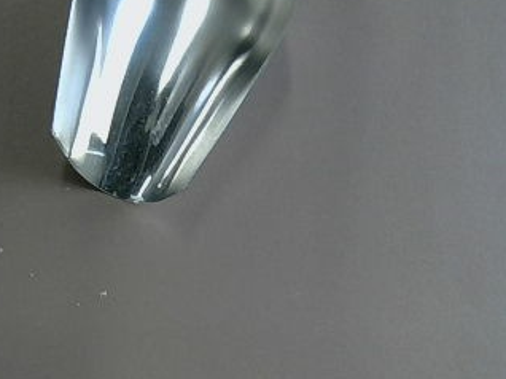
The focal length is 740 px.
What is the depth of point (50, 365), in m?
0.350
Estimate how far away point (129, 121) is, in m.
0.344
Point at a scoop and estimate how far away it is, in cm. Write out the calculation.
Location: (177, 43)
Endpoints: (68, 24), (264, 63)
Span in the image = sqrt((264 - 68)**2 + (63 - 24)**2) = 200 px
Physical span ~ 9.1 cm
Depth = focal length * physical span / span in the image = 740 * 9.1 / 200 = 33.7 cm
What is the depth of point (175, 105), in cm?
34.3
